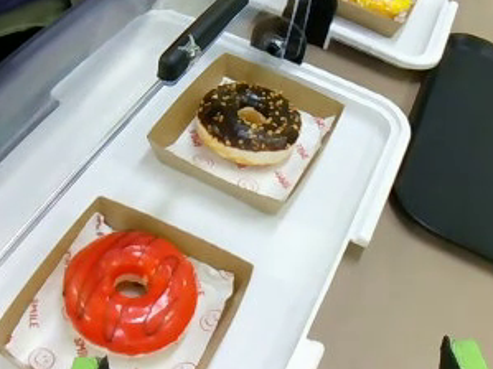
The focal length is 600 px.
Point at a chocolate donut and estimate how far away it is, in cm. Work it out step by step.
Pixel: (248, 122)
Edge pixels: (200, 108), (296, 140)
Span in the image = √((296 - 200)² + (140 - 108)²) = 101 px
Real span ≈ 8.9 cm
Depth = focal length · real span / span in the image = 600 · 8.9 / 101 = 52.9 cm
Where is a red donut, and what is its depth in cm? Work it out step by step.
Pixel: (111, 320)
Edge pixels: (63, 293), (197, 293)
Span in the image = 197 - 63 = 134 px
Real span ≈ 9.1 cm
Depth = focal length · real span / span in the image = 600 · 9.1 / 134 = 40.7 cm
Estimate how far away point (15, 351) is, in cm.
38.1
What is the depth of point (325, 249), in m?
0.476
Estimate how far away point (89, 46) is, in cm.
53.7
